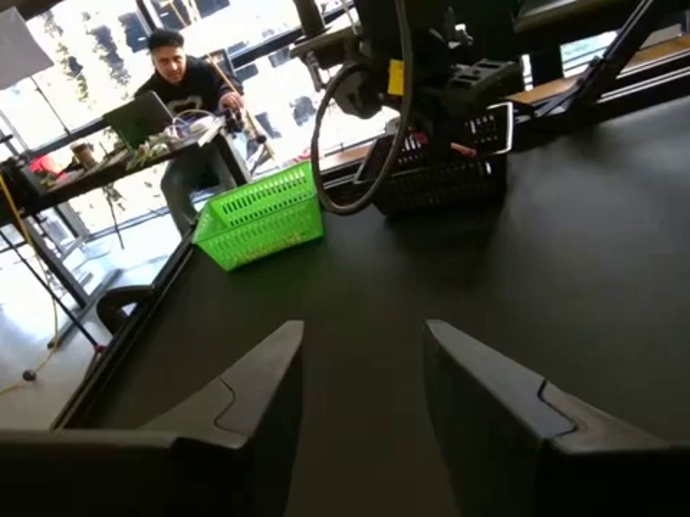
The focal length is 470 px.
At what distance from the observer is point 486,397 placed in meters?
0.070

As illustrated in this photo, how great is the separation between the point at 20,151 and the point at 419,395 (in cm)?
238.0

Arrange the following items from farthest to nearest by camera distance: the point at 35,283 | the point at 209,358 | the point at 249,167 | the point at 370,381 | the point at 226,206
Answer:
the point at 35,283
the point at 249,167
the point at 226,206
the point at 209,358
the point at 370,381

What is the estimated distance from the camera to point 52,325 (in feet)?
8.863

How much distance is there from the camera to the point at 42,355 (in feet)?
7.996

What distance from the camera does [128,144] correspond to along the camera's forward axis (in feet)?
6.325

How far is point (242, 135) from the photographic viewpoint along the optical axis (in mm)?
2210

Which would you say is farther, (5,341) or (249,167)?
(5,341)

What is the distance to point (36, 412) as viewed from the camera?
6.510 ft

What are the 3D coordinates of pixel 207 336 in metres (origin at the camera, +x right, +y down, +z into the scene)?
(-0.133, 0.076, 0.439)

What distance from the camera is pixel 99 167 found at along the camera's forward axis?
1.887 metres

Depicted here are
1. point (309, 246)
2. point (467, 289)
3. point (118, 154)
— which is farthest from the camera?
point (118, 154)

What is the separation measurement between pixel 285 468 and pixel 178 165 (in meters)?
2.135

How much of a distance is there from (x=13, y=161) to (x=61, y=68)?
136.2 cm

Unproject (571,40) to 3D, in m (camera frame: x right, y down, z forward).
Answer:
(0.352, -0.341, 0.758)

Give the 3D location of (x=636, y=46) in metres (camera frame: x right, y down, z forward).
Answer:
(0.292, -0.214, 0.494)

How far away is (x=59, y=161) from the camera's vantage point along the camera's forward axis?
2.301 metres

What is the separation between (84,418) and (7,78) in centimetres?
318.8

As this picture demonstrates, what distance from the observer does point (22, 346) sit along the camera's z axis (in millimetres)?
2613

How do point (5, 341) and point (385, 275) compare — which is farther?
point (5, 341)

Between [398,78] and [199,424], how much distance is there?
1.218 feet

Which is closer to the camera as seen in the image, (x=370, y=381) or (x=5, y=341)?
(x=370, y=381)

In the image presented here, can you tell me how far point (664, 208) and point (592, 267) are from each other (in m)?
0.082
